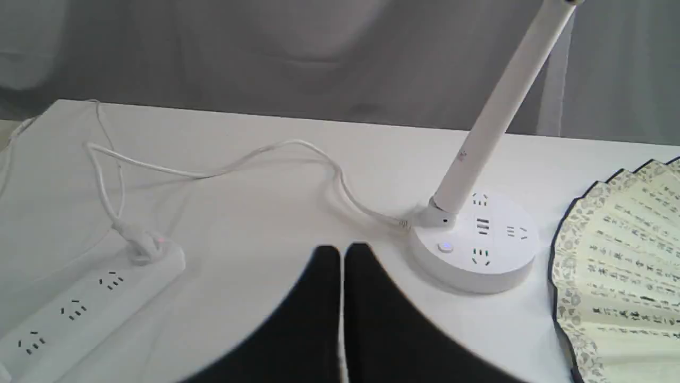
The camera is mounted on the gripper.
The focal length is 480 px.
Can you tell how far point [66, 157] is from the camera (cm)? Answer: 71.6 centimetres
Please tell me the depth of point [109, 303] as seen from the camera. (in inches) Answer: 18.7 inches
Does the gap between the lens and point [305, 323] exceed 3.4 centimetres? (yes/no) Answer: Yes
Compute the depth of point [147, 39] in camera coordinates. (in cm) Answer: 158.1 centimetres
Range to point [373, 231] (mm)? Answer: 597 millimetres
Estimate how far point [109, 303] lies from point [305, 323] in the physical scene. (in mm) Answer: 464 millimetres
